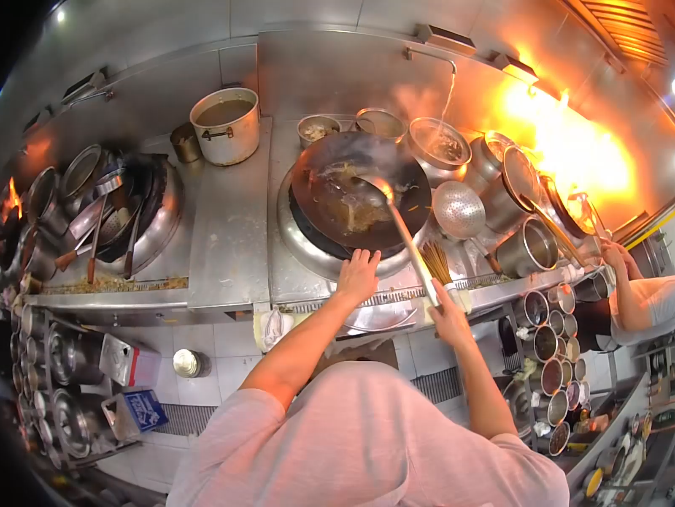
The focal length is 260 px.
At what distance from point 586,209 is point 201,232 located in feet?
6.17

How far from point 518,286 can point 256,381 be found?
106.5 cm

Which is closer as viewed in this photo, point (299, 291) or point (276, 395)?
point (276, 395)

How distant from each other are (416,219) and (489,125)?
124.5cm

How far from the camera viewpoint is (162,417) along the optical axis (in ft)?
3.73

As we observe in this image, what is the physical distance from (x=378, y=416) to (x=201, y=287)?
0.69m

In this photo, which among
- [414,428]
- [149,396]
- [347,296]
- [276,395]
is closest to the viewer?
[414,428]

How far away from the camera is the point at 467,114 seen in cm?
143.2

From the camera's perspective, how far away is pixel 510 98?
115.8 centimetres

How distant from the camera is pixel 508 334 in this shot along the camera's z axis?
1.61 metres

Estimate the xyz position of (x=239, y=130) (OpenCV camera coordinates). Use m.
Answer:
(-0.370, -0.446, 0.831)

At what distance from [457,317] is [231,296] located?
2.097 ft

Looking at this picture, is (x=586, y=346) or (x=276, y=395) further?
(x=586, y=346)

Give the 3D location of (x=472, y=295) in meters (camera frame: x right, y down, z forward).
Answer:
(0.511, 0.162, 0.879)

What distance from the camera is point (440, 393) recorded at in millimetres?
1470

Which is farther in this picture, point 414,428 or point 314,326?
point 314,326

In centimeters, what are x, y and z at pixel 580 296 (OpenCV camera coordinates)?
(220.2, 40.1, 155.6)

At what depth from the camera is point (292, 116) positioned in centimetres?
113.2

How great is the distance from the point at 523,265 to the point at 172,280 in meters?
1.34

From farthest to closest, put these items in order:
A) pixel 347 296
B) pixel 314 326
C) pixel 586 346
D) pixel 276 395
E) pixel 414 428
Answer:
pixel 586 346
pixel 347 296
pixel 314 326
pixel 276 395
pixel 414 428

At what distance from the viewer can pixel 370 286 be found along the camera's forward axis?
0.57m

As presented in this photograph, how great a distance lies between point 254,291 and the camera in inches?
30.17

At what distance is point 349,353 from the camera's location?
1583 millimetres
